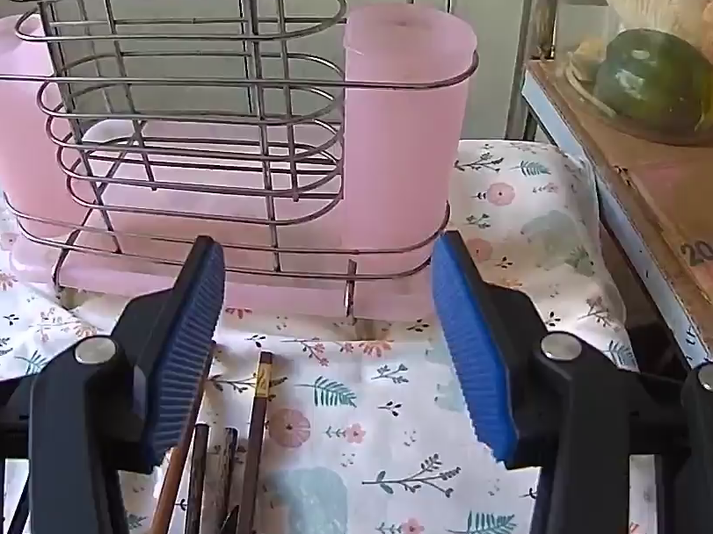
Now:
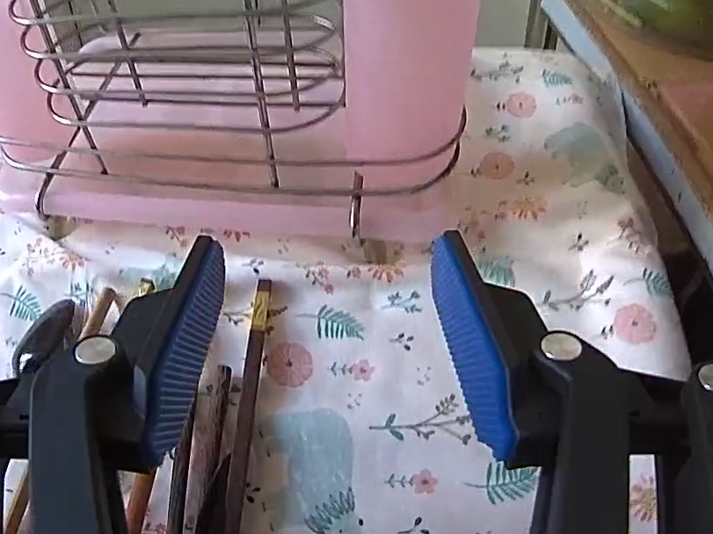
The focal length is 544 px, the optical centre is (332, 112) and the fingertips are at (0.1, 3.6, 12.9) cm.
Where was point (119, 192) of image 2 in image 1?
[130, 270]
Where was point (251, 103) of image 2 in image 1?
[257, 192]
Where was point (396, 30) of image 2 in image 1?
[392, 139]
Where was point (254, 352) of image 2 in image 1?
[258, 416]
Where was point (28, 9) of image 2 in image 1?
[55, 101]
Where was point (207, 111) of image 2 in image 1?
[216, 199]
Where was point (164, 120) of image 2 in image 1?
[175, 206]
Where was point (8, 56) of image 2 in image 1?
[31, 140]
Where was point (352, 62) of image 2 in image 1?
[349, 162]
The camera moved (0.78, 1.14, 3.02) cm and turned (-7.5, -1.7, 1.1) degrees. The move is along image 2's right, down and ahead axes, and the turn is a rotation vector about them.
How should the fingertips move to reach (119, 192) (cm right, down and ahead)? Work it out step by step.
Same point in image 1: (130, 270)
Lens distortion: significant, but it mostly cancels in the depth
Corrected for the turn = (130, 270) rotated by (7.5, 1.7, -1.1) degrees = (156, 198)
Disparity in x = 156 - 119 = 37 px
Pixels from centre = 156 - 332 = -176 px
Depth = (focal length · move right - pixels from centre · move ahead) / disparity = (544 · 0.78 - (-176) · 3.02) / 37 = (424.32 - (-531.52)) / 37 = 955.84 / 37 = 25.8 cm
Right of the camera ≈ -10.8 cm
Down from the camera ≈ 4.1 cm
Offset = (right, down, depth) - fingertips = (-10.8, 4.1, 25.8) - (0.1, 3.6, 12.9) = (-10.9, 0.5, 12.9) cm
If I closed now, would that point be between the fingertips? no
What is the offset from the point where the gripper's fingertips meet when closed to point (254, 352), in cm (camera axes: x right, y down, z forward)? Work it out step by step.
Same point in image 1: (258, 416)
Lens distortion: too large to triangulate
Estimated depth ≈ 21.9 cm
Right of the camera ≈ -3.4 cm
Down from the camera ≈ 10.5 cm
Offset = (right, down, depth) - fingertips = (-3.4, 10.5, 21.9) - (0.1, 3.6, 12.9) = (-3.5, 6.9, 9.0) cm
If I closed now, would that point be between the fingertips? no
